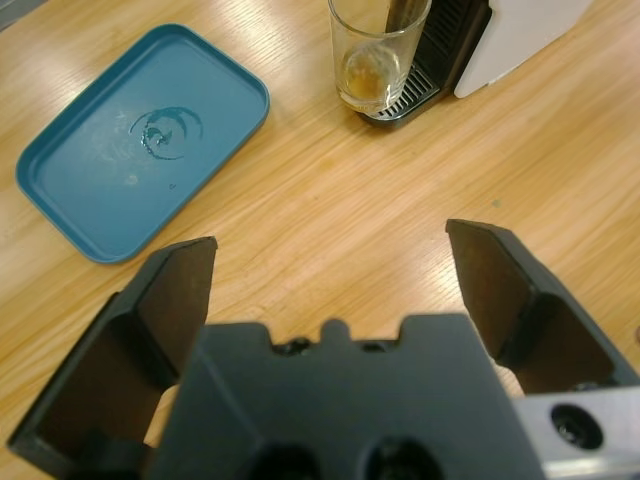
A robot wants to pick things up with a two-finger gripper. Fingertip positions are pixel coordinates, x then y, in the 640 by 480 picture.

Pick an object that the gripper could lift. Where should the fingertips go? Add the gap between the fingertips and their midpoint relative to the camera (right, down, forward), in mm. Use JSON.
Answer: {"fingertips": [[199, 156], [234, 181]], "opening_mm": 45, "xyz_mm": [-109, -90, 295]}

